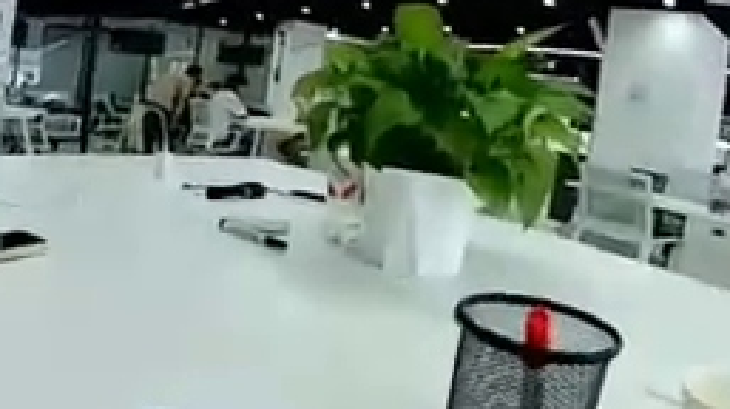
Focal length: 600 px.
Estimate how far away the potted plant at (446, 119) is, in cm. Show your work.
True span ≈ 25.8 cm
Endpoints: (395, 16), (493, 212)
Span in the image = √((493 - 395)² + (212 - 16)²) = 219 px
Distance from the camera = focal length × true span / span in the image = 600 × 25.8 / 219 = 70.7 cm
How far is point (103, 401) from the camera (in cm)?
34.0
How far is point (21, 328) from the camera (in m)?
0.41
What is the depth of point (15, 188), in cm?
95.8
